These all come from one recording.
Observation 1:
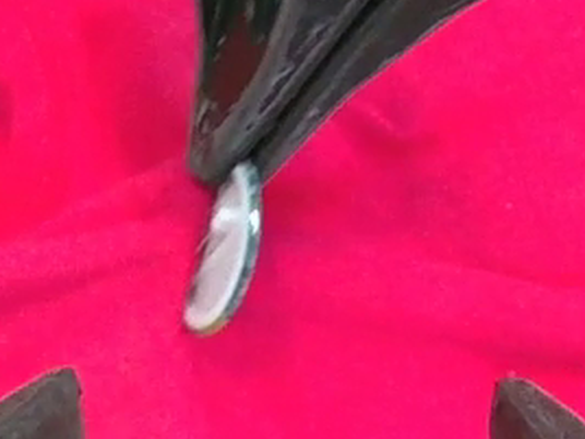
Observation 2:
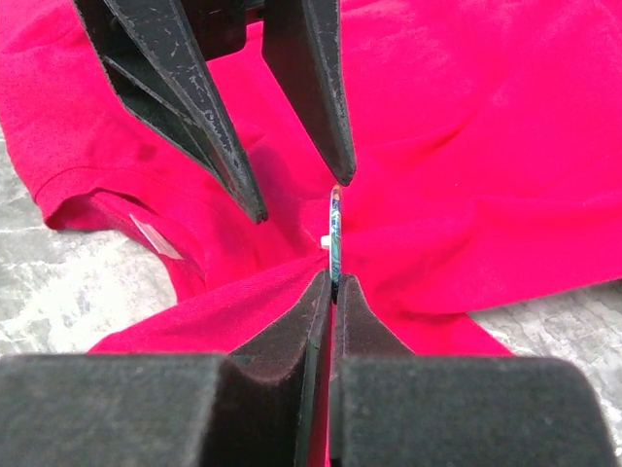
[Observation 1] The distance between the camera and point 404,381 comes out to 299 millimetres.
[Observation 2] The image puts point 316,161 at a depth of 288 millimetres.
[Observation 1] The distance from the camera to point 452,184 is 328 millimetres.
